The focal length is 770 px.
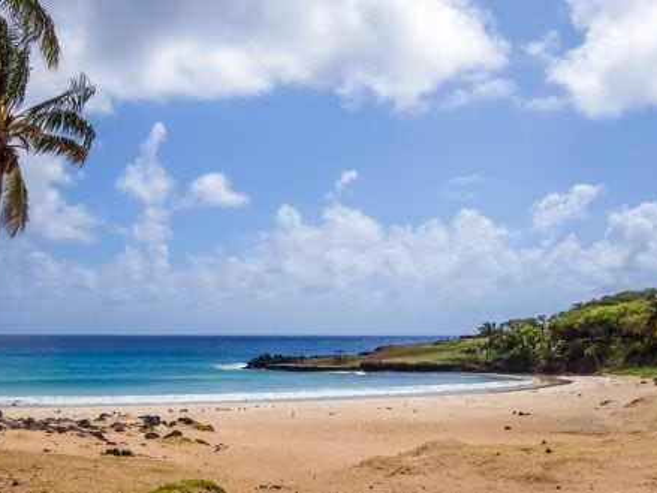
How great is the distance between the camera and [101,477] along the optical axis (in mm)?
15591

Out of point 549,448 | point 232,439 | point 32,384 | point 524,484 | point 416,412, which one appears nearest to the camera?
point 524,484

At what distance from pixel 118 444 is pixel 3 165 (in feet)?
31.4

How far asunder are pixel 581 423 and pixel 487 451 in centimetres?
1520

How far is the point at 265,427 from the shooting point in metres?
30.3

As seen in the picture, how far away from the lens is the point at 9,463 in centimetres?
1643

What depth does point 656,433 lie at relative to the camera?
2241cm

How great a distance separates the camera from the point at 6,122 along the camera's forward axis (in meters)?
15.8

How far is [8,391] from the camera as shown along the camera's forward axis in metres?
53.4

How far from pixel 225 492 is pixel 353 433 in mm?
14136

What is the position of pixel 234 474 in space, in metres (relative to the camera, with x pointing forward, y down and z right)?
(18.33, 5.48, -2.28)

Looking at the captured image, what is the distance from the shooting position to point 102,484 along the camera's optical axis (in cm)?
1473

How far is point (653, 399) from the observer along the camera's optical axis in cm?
3442

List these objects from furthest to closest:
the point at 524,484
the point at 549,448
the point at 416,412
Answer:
the point at 416,412 > the point at 549,448 > the point at 524,484

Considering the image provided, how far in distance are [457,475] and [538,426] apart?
16.3 meters

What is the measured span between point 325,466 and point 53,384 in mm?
49845

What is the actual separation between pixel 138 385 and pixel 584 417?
41204mm

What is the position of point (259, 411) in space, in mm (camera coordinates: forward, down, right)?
(38005, 8202, -3450)

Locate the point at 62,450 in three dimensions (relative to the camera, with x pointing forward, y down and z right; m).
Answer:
(20.02, 5.50, -7.17)

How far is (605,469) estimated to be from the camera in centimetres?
1489

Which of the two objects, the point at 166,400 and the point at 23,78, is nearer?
the point at 23,78

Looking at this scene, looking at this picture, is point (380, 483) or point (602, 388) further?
point (602, 388)

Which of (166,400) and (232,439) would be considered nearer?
(232,439)
